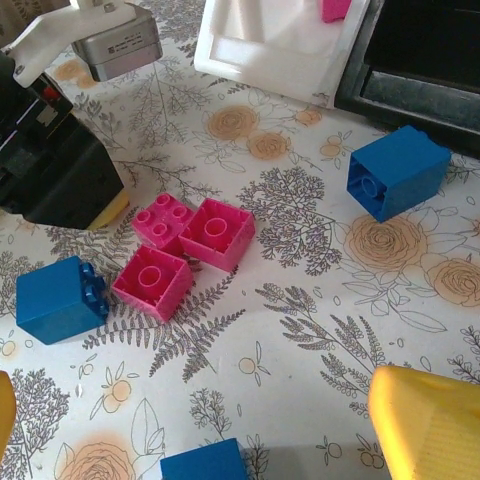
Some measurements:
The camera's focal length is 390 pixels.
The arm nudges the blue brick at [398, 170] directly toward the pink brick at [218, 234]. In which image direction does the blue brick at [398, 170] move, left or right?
left

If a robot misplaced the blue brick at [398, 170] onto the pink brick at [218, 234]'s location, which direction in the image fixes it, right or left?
right

